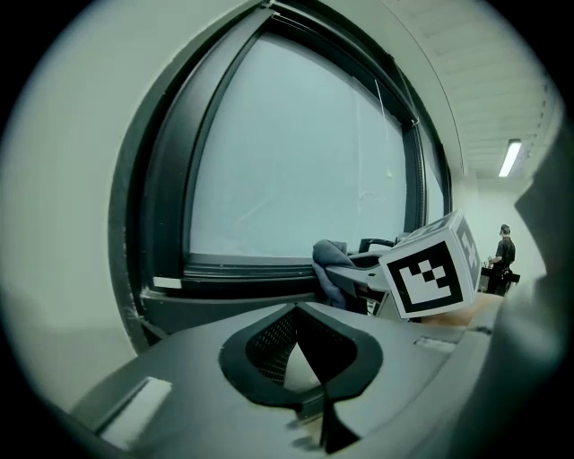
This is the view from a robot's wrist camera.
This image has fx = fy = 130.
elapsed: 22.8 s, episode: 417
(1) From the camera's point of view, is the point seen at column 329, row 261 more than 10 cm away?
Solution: yes
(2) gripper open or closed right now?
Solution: Looks closed, tips together
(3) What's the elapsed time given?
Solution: The elapsed time is 22.8 s.
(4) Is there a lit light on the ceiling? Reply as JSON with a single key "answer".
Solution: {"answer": "yes"}
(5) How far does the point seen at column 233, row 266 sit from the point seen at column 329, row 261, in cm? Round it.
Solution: 15 cm
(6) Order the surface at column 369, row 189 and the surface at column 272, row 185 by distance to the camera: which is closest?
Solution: the surface at column 272, row 185
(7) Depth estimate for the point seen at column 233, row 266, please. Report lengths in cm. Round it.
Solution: 19 cm
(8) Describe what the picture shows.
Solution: A fisheye view over a gripper facing a dark-framed window, with a gloved hand holding a device that has a black-and-white marker cube on it, and a person in dark clothes in the background at right.
